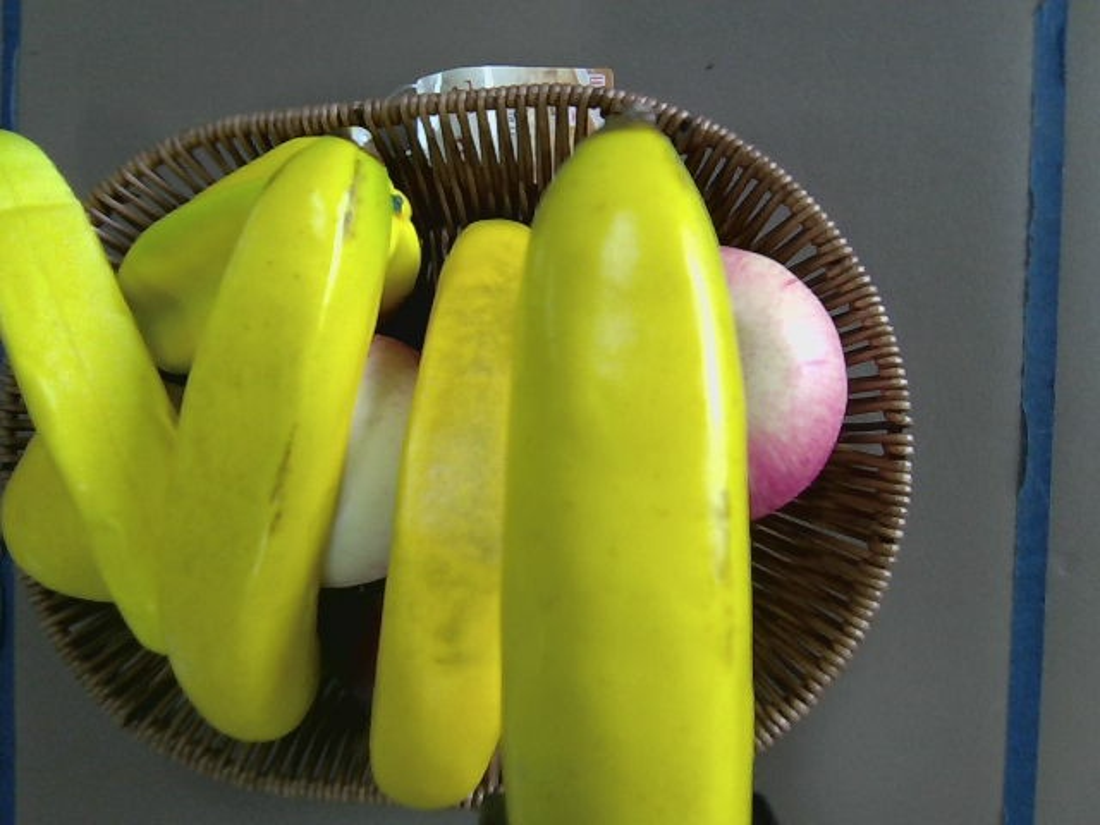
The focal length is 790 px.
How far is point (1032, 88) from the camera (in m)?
0.260
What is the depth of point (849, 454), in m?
0.241
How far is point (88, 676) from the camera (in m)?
0.284
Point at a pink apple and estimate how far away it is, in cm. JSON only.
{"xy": [793, 356], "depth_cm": 19.8}
